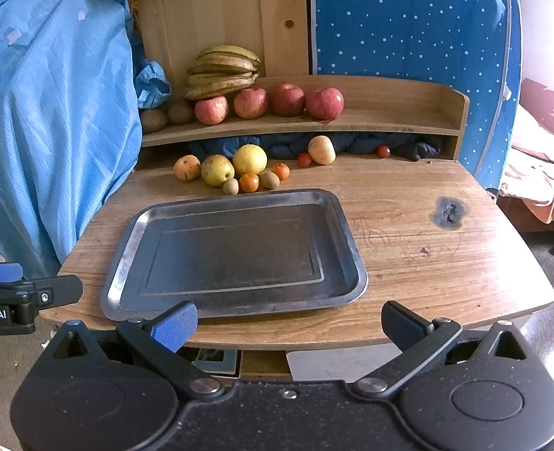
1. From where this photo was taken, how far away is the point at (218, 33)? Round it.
0.48 m
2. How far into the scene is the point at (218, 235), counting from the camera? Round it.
0.37 m
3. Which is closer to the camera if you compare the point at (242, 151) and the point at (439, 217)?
The point at (439, 217)
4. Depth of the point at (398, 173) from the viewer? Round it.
0.46 m
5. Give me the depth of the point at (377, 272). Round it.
0.30 m
